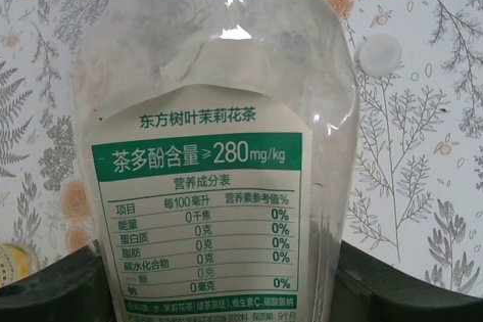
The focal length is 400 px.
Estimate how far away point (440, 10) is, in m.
0.317
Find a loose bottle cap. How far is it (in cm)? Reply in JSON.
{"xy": [380, 54], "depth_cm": 32.8}
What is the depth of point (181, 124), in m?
0.074
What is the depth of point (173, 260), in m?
0.082
